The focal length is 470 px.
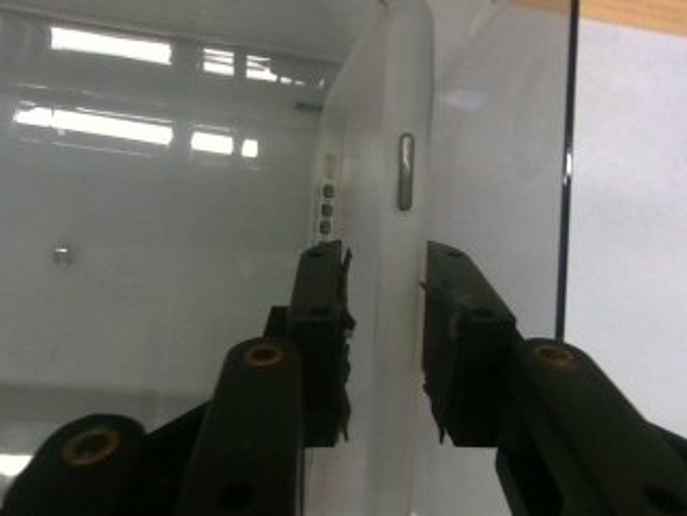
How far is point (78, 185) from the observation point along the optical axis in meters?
0.157

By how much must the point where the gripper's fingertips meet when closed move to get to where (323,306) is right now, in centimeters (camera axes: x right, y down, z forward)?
(-1.0, 0.2, -3.1)

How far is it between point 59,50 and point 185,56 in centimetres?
4.3

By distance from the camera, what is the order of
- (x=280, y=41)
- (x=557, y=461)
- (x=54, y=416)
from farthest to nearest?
1. (x=280, y=41)
2. (x=54, y=416)
3. (x=557, y=461)

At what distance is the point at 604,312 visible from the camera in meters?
0.188

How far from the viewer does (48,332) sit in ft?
0.502

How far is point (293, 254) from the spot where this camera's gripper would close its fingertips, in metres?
0.061

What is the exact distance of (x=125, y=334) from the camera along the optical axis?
157 mm

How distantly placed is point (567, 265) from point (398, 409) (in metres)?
0.130

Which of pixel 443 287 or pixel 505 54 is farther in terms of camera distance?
pixel 505 54

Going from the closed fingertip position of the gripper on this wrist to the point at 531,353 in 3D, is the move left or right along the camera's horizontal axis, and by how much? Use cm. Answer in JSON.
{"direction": "right", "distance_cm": 2.3}

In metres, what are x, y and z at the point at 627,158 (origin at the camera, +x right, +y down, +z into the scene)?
(0.118, -0.042, 0.195)

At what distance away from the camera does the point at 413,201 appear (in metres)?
0.081

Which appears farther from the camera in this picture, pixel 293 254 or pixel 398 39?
pixel 293 254

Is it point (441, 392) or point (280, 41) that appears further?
point (280, 41)

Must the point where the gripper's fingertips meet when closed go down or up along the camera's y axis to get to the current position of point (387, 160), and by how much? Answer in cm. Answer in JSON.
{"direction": "up", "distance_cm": 2.3}

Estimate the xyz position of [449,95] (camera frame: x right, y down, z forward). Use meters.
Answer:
(0.042, -0.064, 0.185)

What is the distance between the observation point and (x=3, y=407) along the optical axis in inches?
5.89

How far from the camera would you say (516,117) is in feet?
0.619

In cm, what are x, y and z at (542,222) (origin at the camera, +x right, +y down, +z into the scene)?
(7.9, -1.4, 18.8)

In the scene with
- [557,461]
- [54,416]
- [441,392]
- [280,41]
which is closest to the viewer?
[557,461]

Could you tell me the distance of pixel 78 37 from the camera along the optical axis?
0.160 m

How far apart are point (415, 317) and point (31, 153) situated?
0.479ft

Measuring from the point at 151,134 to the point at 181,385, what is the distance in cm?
8.8

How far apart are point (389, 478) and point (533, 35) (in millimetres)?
180

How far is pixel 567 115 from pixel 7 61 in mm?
210

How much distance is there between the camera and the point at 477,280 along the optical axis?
0.088 metres
